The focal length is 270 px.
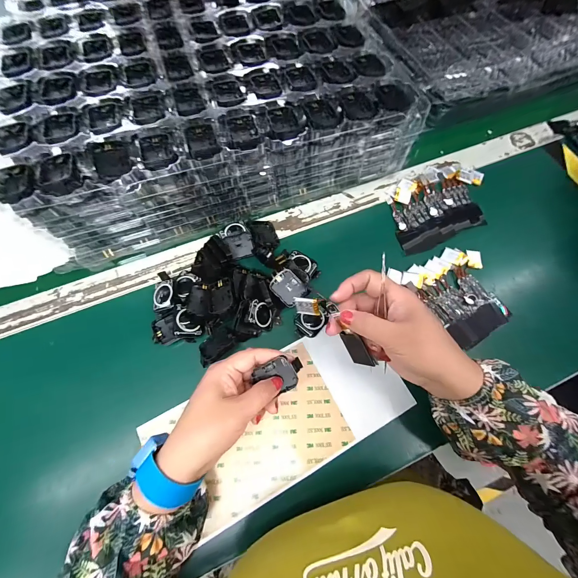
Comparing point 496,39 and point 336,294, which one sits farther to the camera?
point 496,39

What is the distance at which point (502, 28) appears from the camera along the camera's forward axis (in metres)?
0.47

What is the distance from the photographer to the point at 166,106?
1.001 feet

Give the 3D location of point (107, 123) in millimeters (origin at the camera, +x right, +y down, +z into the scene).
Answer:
(-200, -182, 292)

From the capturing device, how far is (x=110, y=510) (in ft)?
0.65

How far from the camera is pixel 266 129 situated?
0.964 ft

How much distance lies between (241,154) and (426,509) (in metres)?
0.37

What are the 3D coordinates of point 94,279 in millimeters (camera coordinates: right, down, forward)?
(-252, -12, 344)

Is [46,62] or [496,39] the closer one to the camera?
[46,62]

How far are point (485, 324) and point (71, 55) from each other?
612 mm

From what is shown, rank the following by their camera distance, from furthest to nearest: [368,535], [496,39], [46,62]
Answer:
[496,39], [46,62], [368,535]

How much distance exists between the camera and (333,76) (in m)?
0.33

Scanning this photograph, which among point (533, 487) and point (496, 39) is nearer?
point (533, 487)

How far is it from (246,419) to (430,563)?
0.504 ft

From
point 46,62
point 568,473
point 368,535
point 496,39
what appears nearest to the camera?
point 368,535

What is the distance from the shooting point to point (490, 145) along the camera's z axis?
436 mm

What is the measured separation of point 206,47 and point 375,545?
545 millimetres

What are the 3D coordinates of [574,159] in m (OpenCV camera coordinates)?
(0.458, -0.207, 0.426)

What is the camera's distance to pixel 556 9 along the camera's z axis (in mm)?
474

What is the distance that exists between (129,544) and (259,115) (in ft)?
1.31

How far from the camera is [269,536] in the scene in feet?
0.68

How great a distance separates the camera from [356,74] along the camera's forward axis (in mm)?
328

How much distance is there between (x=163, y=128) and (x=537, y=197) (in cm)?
57.7
